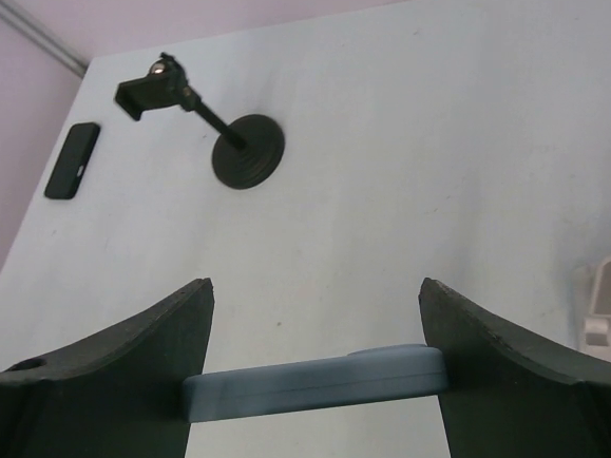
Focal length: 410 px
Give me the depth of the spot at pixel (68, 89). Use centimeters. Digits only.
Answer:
87.8
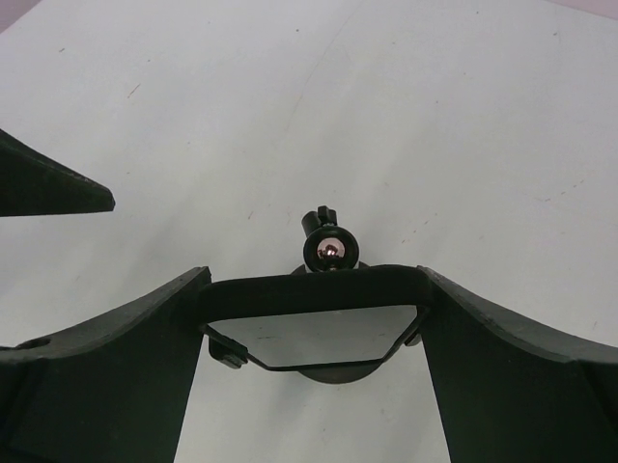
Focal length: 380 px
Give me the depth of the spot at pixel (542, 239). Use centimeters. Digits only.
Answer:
36.5
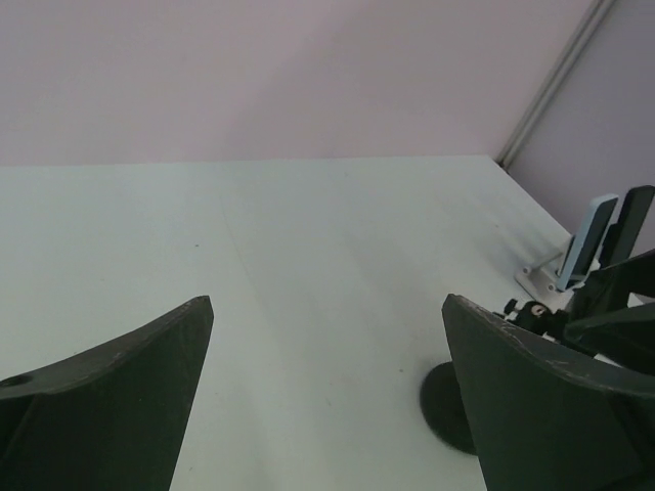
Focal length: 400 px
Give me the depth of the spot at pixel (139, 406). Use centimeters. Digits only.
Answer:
9.4
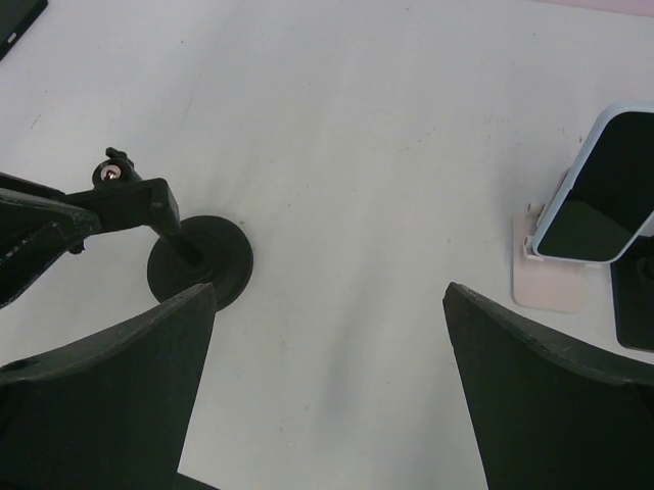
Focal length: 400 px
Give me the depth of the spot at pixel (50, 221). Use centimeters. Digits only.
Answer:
21.9
